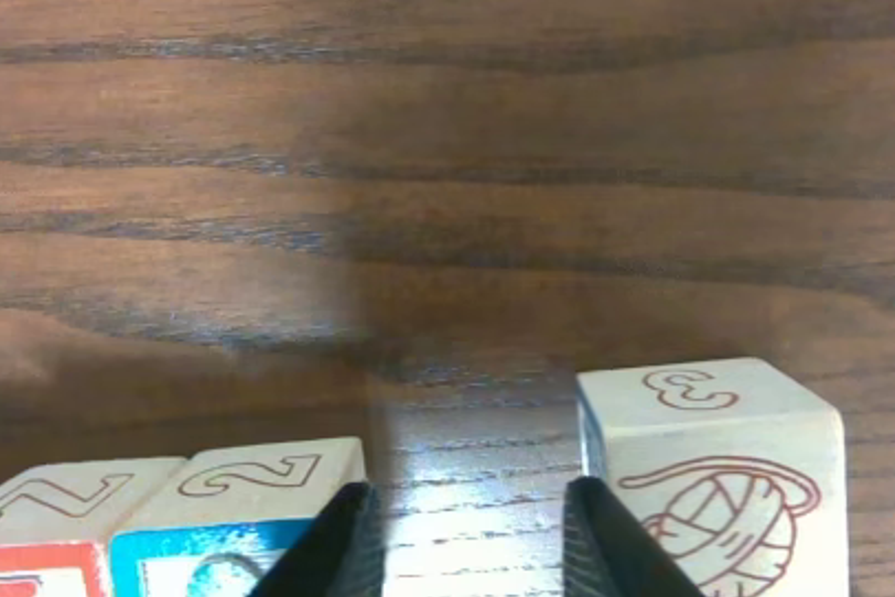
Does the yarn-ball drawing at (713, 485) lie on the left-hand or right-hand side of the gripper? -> That's right.
